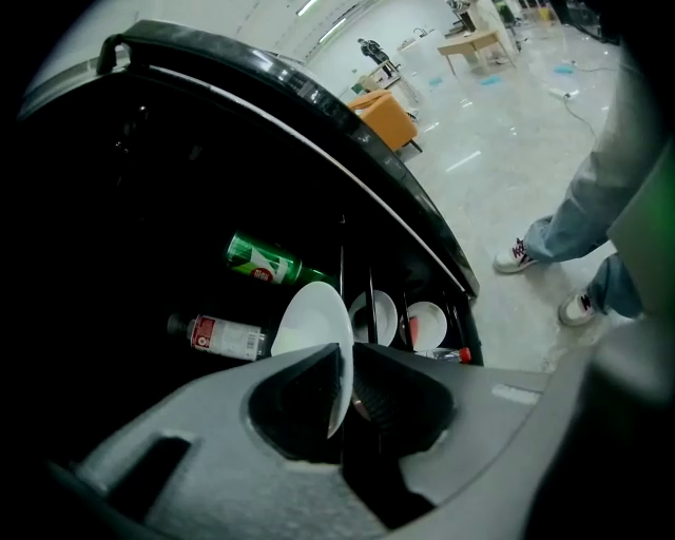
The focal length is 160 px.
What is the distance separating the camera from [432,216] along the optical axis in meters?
0.240

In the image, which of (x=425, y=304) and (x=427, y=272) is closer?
(x=427, y=272)

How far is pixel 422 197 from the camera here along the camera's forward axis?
0.705 feet

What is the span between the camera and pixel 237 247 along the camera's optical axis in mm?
194

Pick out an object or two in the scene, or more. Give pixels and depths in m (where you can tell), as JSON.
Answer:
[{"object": "plate", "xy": [311, 331]}, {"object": "green can", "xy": [265, 262], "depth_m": 0.216}, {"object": "red-labelled bottle", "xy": [225, 335], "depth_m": 0.218}]

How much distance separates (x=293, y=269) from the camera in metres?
0.244

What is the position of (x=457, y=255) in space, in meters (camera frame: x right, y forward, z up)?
(0.267, 0.318, 0.025)

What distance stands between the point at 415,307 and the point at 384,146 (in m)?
0.437

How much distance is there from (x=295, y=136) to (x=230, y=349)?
31.7 cm

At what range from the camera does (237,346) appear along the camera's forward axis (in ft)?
0.727

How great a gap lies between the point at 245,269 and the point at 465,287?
60.2cm

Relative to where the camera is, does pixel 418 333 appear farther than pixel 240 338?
Yes

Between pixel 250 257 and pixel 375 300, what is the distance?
0.887 ft

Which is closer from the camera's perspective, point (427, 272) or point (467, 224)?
point (427, 272)

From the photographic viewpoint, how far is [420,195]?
0.212 metres

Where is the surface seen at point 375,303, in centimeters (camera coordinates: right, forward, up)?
(8.0, 35.4, -8.4)

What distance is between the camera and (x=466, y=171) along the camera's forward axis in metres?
0.731

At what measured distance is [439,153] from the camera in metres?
0.933
